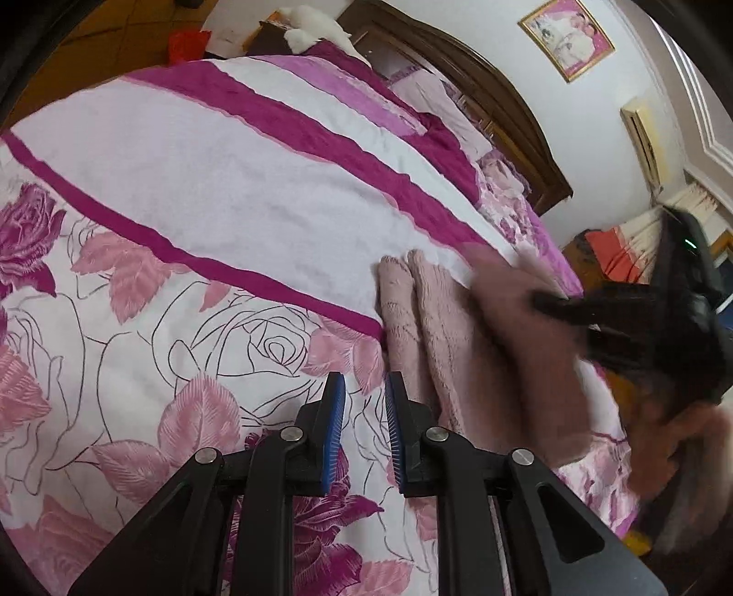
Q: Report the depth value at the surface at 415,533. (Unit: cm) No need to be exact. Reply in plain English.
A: Close to 12 cm.
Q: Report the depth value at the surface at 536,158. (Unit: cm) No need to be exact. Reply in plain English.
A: Close to 157 cm.
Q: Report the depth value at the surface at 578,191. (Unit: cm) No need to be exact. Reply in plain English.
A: Close to 170 cm.
